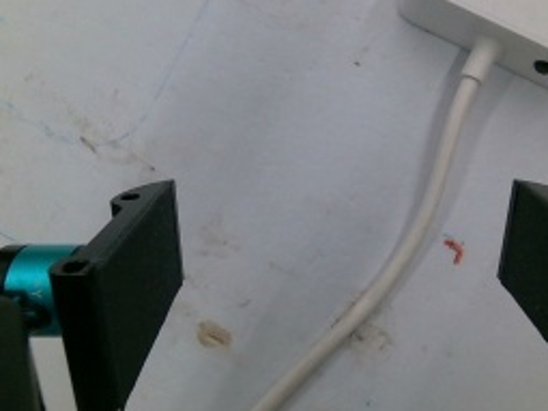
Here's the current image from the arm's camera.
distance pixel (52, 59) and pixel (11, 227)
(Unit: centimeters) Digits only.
8.2
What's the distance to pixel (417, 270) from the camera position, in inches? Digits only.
7.9
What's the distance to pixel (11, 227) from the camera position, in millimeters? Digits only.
225
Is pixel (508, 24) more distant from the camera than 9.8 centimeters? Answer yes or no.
yes
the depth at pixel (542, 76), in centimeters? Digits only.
19.0
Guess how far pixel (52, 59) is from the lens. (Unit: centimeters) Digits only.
22.7
